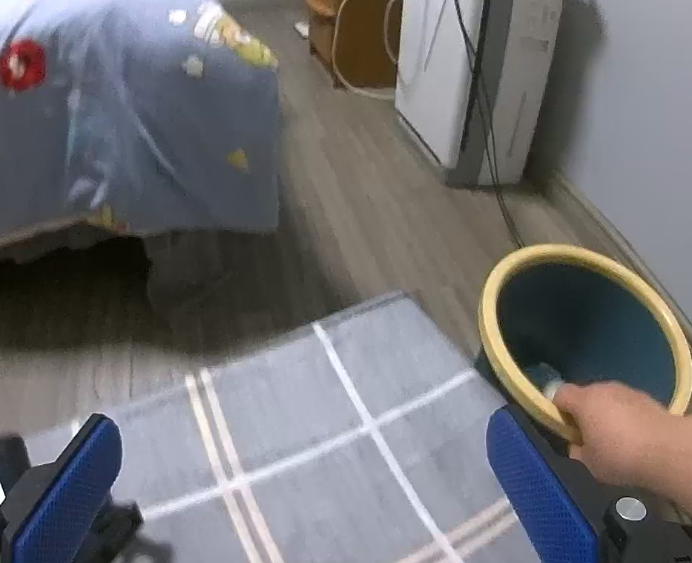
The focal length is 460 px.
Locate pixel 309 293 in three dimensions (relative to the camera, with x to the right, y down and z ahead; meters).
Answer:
(-0.063, 0.020, 0.797)

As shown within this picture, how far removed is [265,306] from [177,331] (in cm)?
15.5

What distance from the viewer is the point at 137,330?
705 mm

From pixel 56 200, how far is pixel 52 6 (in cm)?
28.4

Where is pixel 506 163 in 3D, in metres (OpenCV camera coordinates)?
(0.400, -0.291, 1.058)

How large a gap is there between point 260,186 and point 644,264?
76.9 cm

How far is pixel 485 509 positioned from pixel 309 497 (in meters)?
0.14

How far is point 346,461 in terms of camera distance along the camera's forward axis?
347mm

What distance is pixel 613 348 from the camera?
52.3 centimetres

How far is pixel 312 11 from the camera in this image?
1567 millimetres

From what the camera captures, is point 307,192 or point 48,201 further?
point 307,192

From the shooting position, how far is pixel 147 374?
64.7cm

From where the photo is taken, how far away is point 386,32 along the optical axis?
135.1 cm

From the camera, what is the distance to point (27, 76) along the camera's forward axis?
0.45 meters

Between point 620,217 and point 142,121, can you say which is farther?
point 620,217

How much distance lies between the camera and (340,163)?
1.12 meters

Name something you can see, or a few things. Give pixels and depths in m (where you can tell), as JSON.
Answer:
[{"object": "small pale scrap", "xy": [552, 389]}, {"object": "blue cartoon duvet", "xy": [10, 95], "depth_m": 0.449}, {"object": "grey plaid rug", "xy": [306, 392], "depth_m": 0.392}, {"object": "waste bin", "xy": [588, 318], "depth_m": 0.539}]

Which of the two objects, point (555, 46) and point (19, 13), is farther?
point (555, 46)
